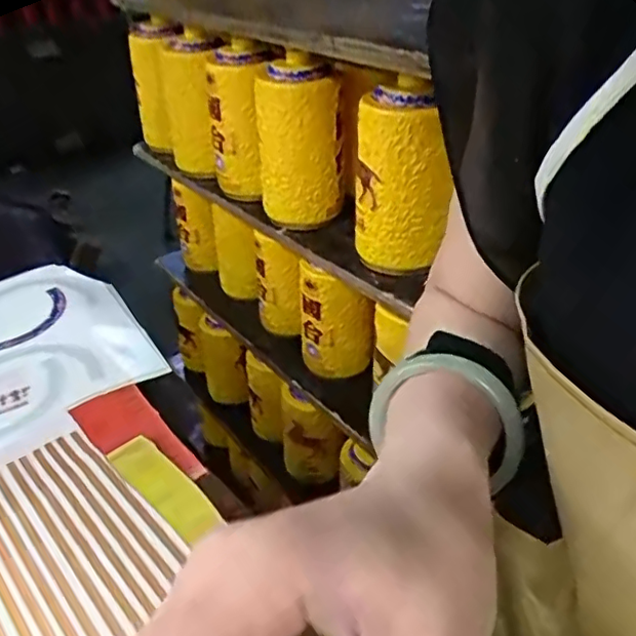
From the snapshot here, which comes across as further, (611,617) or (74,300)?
(74,300)

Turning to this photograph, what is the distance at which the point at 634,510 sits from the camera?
193 mm

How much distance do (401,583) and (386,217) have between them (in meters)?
0.427

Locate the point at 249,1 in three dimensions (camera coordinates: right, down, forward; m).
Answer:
(-0.092, -0.429, 0.832)

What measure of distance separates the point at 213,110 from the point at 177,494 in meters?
0.484

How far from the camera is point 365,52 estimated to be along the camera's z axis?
49.3cm

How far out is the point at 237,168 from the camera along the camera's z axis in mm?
718

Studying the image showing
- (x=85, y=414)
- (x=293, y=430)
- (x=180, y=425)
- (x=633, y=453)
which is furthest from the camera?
(x=180, y=425)

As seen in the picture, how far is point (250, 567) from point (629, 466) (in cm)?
12.0

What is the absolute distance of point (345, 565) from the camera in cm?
15.5

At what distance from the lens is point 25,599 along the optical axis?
335 millimetres

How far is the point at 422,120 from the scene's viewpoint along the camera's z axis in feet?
1.659

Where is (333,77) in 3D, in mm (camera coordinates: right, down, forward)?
(16, -238, 607)

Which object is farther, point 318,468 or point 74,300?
point 318,468

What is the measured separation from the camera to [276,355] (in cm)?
77.7

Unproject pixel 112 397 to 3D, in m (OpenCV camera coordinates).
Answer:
(-0.150, 0.058, 0.447)

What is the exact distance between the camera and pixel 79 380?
1.506 ft

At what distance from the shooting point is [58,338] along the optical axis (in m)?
0.508

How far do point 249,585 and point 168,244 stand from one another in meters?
2.161

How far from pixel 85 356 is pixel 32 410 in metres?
0.062

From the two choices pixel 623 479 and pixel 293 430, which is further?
pixel 293 430

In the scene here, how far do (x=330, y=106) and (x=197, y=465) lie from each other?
1.283ft

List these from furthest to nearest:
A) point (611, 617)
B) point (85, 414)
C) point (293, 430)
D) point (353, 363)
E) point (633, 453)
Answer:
1. point (293, 430)
2. point (353, 363)
3. point (85, 414)
4. point (611, 617)
5. point (633, 453)
